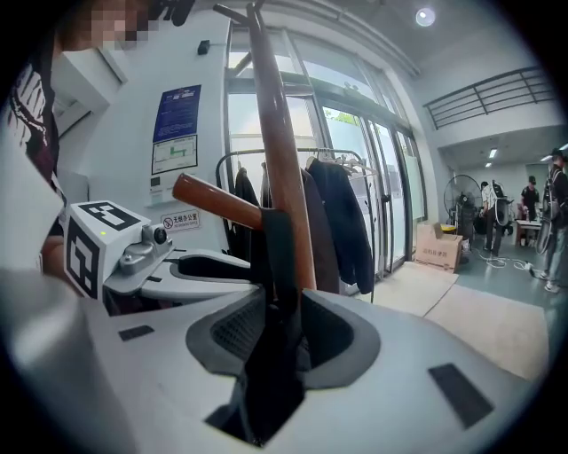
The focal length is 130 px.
Compute the norm of the vector from the peg at column 217, row 201 to the spot at pixel column 319, row 238. I need it in cm.

55.1 cm

Compute the norm of the vector from the spot at pixel column 258, row 130 to the spot at pixel column 185, row 282. I need it in cm.

136.0 cm

Compute the norm of the vector from the spot at pixel column 400, row 243 to the spot at pixel column 378, row 179. I need it in cm.

116.8 cm

Compute the norm of the vector from the spot at pixel column 169, row 150 to the spot at pixel column 403, row 277. I need it in cm.

282.5 cm

Which is farther out, the spot at pixel column 258, row 130 or the spot at pixel column 185, row 282?

The spot at pixel column 258, row 130

Tell me the distance from the viewpoint to the spot at pixel column 169, row 150. I need it in cm.

57.8 cm

depth from camera for the peg at column 217, row 201
I need it in cm.

8.2 cm

